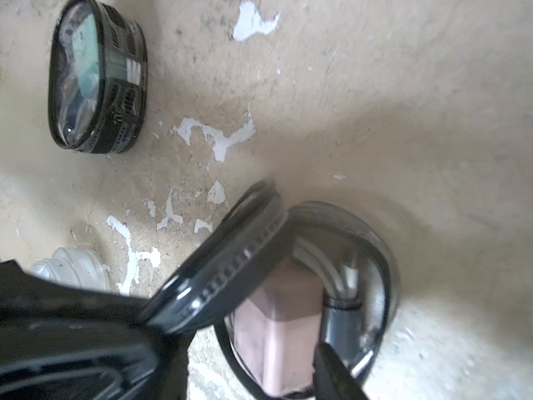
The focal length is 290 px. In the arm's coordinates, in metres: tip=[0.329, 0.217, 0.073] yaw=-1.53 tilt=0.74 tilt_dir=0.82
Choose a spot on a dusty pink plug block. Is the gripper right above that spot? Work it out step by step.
Dusty pink plug block: at (276, 331)
Spot straight below the gripper: (283, 333)
Gap right in the image ≈ -0.003 m
Gap up in the image ≈ 0.000 m
Image right, in the arm's axes = (cos(yaw), sin(yaw)) = (cos(-1.53), sin(-1.53)) = (0.041, -0.999)
Image up, in the arm's axes = (-sin(yaw), cos(yaw)) = (0.999, 0.041)
Move = gap right * image right + gap up * image up = -0.003 * (0.041, -0.999) + 0.000 * (0.999, 0.041) = (0.000, 0.003) m
New position = tip + move = (0.329, 0.217) + (0.000, 0.003) = (0.329, 0.220) m
Distance to move = sqrt(0.000^2 + 0.003^2) = 0.003 m
Lined up (within 0.02 m)? 0.003 < 0.02, so yes
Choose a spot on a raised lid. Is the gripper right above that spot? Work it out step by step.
Raised lid: at (226, 269)
Spot straight below the gripper: (283, 333)
Gap right in the image ≈ 0.004 m
Gap up in the image ≈ 0.031 m
Image right, in the arm's axes = (cos(yaw), sin(yaw)) = (cos(-1.53), sin(-1.53)) = (0.041, -0.999)
Image up, in the arm's axes = (-sin(yaw), cos(yaw)) = (0.999, 0.041)
Move = gap right * image right + gap up * image up = 0.004 * (0.041, -0.999) + 0.031 * (0.999, 0.041) = (0.031, -0.003) m
New position = tip + move = (0.329, 0.217) + (0.031, -0.003) = (0.360, 0.214) m
Distance to move = sqrt(0.031^2 + (-0.003)^2) = 0.031 m
Lined up (within 0.02 m)? 0.031 >= 0.02, so no
